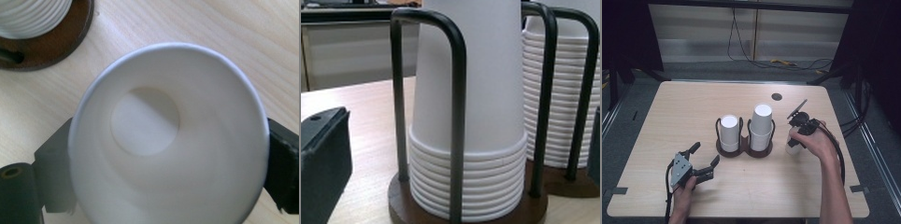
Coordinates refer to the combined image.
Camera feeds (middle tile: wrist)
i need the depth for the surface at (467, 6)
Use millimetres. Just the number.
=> 152
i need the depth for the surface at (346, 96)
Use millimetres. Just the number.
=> 447
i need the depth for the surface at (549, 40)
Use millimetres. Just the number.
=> 179
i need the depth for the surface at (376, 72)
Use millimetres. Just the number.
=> 1671
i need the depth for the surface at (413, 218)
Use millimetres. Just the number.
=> 186
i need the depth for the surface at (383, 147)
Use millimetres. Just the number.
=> 302
